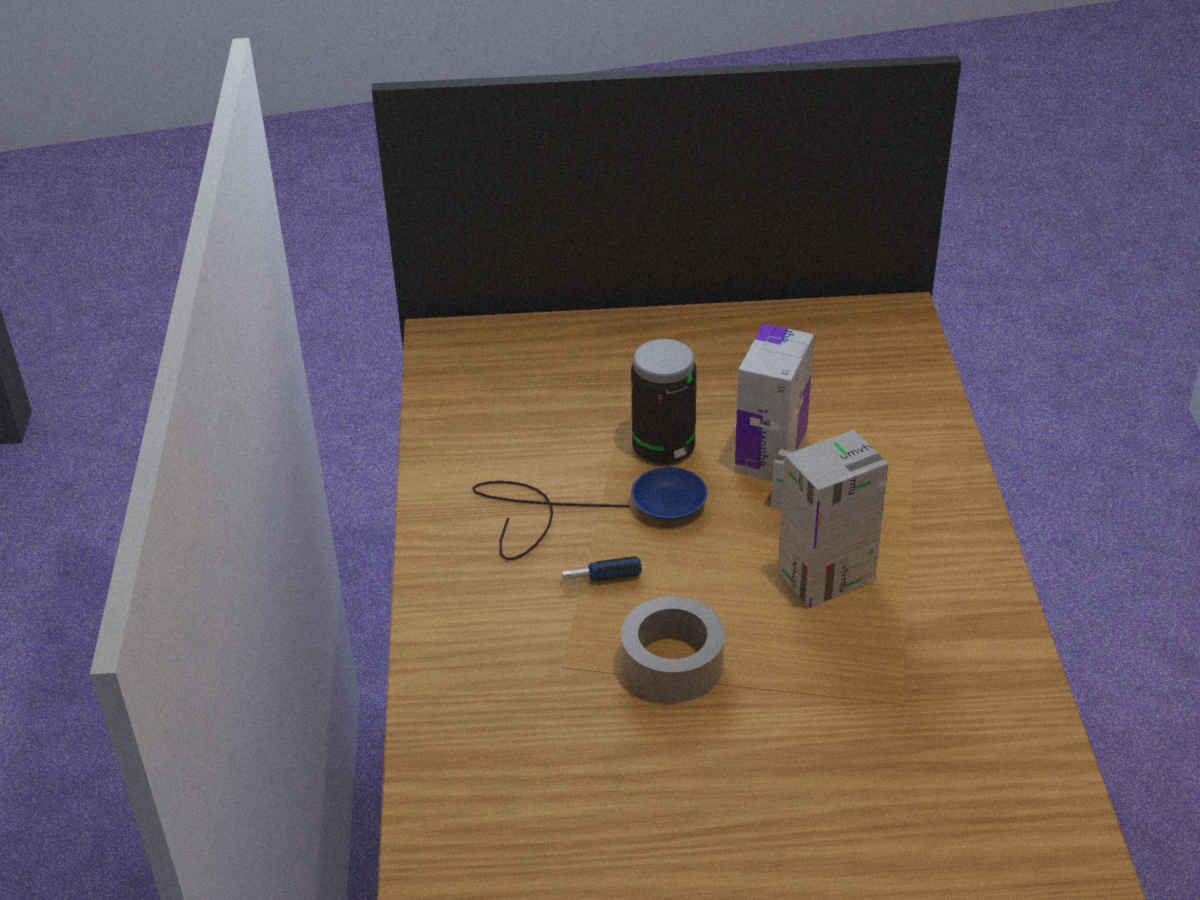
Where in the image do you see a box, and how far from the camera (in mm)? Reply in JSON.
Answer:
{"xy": [772, 399], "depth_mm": 2058}

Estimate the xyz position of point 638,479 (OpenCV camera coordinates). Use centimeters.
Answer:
(4.7, 3.6, 211.8)

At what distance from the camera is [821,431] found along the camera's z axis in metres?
2.21

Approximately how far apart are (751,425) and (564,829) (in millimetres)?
587

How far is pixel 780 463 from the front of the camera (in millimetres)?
2053

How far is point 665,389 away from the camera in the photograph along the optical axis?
208.5 cm

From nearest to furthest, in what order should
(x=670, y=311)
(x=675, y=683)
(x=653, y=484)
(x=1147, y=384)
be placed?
1. (x=675, y=683)
2. (x=653, y=484)
3. (x=670, y=311)
4. (x=1147, y=384)

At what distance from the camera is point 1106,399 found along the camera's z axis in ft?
11.50

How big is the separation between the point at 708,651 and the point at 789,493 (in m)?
0.20

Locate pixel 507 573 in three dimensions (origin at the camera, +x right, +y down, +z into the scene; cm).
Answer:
(-10.9, 14.5, 202.7)

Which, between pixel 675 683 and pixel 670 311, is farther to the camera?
pixel 670 311

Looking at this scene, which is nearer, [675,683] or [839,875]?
[839,875]

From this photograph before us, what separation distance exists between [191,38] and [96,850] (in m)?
2.31

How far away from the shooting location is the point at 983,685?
1877mm

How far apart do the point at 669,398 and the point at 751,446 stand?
119 millimetres

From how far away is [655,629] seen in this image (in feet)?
6.31

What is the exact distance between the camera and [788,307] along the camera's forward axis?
2422 millimetres

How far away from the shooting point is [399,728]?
1849 mm
